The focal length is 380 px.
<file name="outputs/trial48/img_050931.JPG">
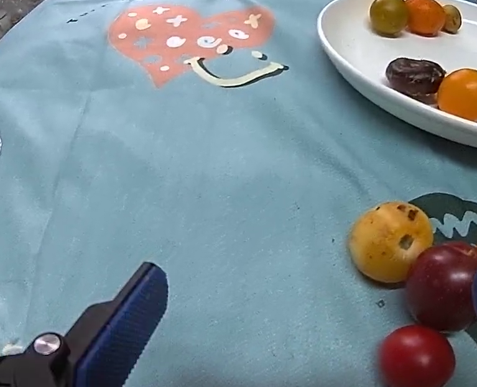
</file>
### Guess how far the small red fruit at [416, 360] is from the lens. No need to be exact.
Around 12 centimeters.

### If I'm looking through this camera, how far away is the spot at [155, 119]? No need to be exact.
Around 25 centimeters.

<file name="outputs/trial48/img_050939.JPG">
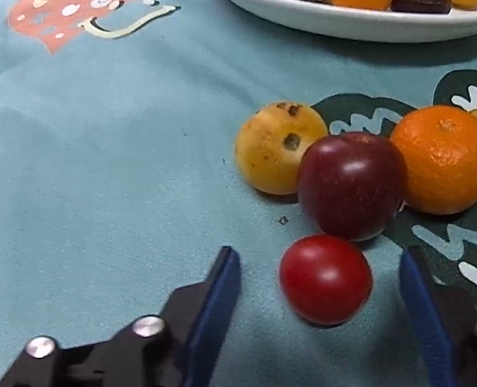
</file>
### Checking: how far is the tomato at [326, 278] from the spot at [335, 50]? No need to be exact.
Around 15 centimeters.

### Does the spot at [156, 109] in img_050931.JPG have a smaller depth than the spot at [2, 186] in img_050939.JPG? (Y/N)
N.

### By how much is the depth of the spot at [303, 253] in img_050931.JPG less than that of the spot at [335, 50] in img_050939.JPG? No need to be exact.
3 centimeters.

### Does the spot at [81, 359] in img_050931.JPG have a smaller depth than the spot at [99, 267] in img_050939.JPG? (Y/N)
Y.

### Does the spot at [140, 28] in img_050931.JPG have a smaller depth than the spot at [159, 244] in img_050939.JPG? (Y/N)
N.

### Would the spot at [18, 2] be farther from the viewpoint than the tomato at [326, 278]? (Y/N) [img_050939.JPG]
Y.

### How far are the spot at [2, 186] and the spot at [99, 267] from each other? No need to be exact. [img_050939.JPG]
Around 8 centimeters.

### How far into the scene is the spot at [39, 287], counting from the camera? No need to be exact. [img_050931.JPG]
Around 17 centimeters.

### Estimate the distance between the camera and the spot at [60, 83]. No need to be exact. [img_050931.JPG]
Around 28 centimeters.

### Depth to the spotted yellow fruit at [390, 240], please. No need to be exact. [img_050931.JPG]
Around 15 centimeters.

